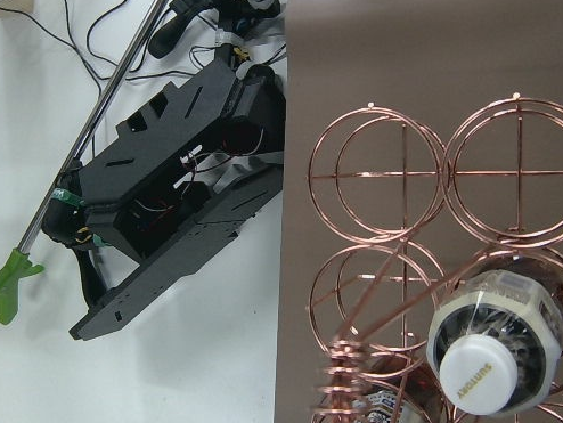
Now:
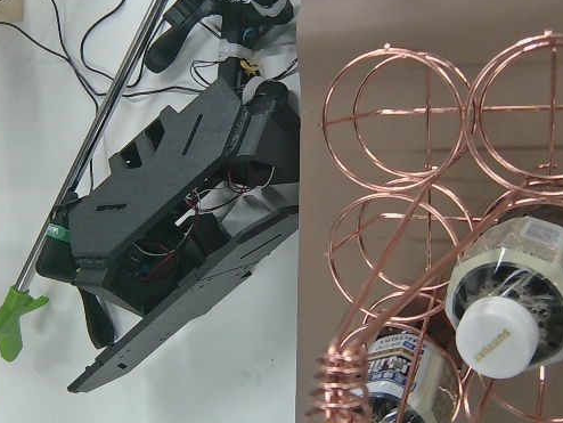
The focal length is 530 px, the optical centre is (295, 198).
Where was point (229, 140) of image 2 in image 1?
[226, 105]
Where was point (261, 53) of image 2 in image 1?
[252, 42]
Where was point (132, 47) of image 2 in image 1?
[138, 34]
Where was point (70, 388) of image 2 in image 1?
[71, 331]
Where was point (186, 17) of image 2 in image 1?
[189, 7]
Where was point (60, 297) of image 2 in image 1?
[57, 264]
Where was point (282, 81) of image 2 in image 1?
[269, 66]
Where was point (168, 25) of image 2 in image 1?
[173, 14]
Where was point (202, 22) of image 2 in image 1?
[200, 15]
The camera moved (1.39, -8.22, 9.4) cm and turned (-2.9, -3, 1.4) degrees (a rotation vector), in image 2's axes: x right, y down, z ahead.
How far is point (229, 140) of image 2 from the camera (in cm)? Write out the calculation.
Match in image 1: (226, 105)
Lens distortion: small
Corrected for the turn = (226, 105) rotated by (2.9, 3, -1.4) degrees = (251, 79)
Parallax in y = 79 - 140 = -61 px
Pixels from centre = 79 - 198 = -119 px
Depth = (focal length · move down - pixels from centre · move ahead) / parallax = (530 · (-8.22) - (-119) · 9.4) / (-61) = (-4356.6 - (-1118.6)) / (-61) = -3238 / (-61) = 53.1 cm
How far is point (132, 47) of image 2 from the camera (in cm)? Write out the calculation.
Match in image 1: (138, 34)
Lens distortion: small
Corrected for the turn = (138, 34) rotated by (2.9, 3, -1.4) degrees = (161, 10)
Parallax in y = 10 - 47 = -37 px
Pixels from centre = 10 - 198 = -188 px
Depth = (focal length · move down - pixels from centre · move ahead) / parallax = (530 · (-8.22) - (-188) · 9.4) / (-37) = (-4356.6 - (-1767.2)) / (-37) = -2589.4 / (-37) = 70.0 cm
